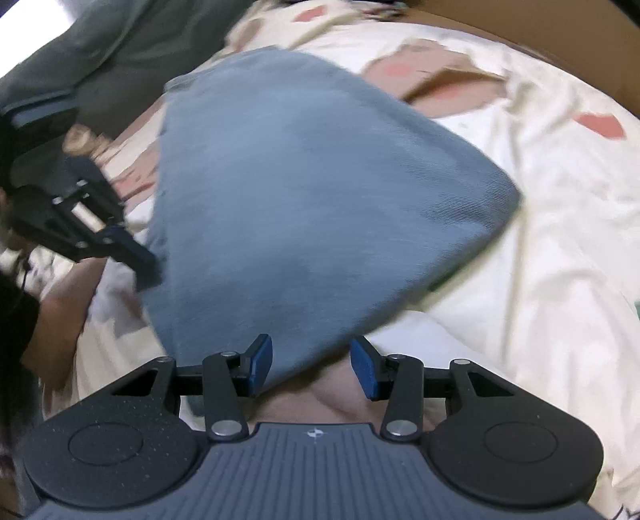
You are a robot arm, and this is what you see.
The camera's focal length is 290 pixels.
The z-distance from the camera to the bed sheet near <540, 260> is 17 cm.
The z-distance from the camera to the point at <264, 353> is 12 cm.
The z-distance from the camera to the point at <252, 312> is 20 cm.
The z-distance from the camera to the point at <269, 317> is 20 cm.
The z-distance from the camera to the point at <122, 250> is 21 cm.
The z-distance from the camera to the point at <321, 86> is 30 cm.
